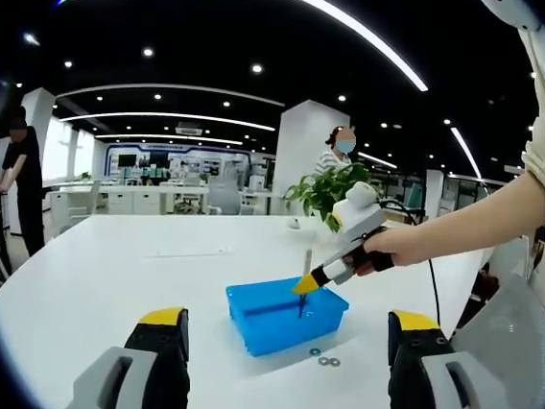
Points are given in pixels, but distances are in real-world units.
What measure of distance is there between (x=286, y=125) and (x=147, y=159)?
3.67 metres

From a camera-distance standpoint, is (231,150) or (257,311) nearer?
(257,311)

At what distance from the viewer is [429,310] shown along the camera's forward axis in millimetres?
297

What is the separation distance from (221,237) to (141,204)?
2.08m

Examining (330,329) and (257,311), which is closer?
(330,329)

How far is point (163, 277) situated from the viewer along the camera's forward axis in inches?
15.35

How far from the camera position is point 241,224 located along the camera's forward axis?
1.00 metres

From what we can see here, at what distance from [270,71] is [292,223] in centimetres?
271.8

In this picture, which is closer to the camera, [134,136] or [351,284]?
[351,284]

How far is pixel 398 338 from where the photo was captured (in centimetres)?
6.3

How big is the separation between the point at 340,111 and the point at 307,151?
113.1 centimetres

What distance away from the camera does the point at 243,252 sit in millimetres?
626

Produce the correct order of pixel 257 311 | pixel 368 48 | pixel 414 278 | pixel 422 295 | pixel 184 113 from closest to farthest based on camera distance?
pixel 257 311 → pixel 422 295 → pixel 414 278 → pixel 368 48 → pixel 184 113

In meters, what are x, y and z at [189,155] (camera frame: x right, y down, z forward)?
(-2.155, -1.280, 4.823)

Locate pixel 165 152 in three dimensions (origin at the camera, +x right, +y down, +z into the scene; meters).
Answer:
(-2.827, -1.386, 4.676)

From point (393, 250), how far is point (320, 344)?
17.7cm

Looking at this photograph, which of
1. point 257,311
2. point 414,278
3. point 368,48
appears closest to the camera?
point 257,311

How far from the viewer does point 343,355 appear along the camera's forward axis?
21.7 centimetres

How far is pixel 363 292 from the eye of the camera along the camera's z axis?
0.41 meters

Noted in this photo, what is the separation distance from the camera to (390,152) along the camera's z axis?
14.171ft

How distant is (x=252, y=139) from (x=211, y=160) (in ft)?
3.86

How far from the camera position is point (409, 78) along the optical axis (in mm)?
1630

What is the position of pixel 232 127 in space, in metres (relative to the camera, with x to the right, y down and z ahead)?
(-1.034, -1.956, 4.820)
